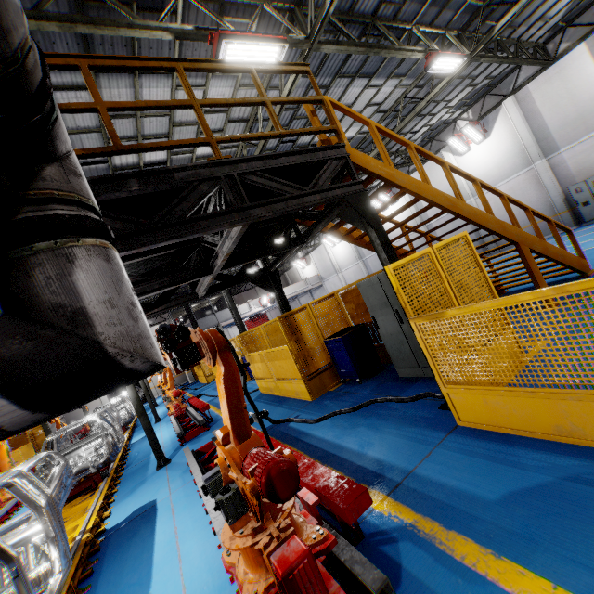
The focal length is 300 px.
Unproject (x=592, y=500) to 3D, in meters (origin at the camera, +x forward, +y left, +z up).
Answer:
(2.22, -2.21, -1.53)

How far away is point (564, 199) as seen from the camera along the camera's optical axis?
15945mm

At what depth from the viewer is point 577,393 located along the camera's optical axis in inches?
103

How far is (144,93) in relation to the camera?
7.96 m

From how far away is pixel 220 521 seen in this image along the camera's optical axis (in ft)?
11.1

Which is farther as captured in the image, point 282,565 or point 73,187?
point 282,565

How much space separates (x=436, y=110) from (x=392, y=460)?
19381mm

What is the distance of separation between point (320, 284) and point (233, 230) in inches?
1322

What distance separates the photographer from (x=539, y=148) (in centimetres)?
1608

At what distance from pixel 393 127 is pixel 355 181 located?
15.0m

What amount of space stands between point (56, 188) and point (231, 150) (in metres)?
12.2

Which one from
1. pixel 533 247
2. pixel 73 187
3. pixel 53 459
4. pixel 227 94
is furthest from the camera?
pixel 227 94

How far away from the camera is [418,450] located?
369cm

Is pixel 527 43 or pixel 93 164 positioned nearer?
pixel 93 164

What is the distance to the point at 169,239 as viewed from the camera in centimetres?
303

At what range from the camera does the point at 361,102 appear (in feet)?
42.0

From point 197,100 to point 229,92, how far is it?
6.96 m

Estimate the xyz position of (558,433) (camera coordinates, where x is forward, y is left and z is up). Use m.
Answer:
(2.88, -2.53, -1.33)

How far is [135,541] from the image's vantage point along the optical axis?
455 centimetres

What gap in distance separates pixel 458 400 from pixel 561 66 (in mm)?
19740

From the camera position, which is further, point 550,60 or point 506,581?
point 550,60

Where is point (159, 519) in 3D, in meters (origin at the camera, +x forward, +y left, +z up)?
(4.92, 2.28, -3.68)

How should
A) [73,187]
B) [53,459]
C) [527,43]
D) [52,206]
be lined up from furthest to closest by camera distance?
1. [527,43]
2. [53,459]
3. [73,187]
4. [52,206]
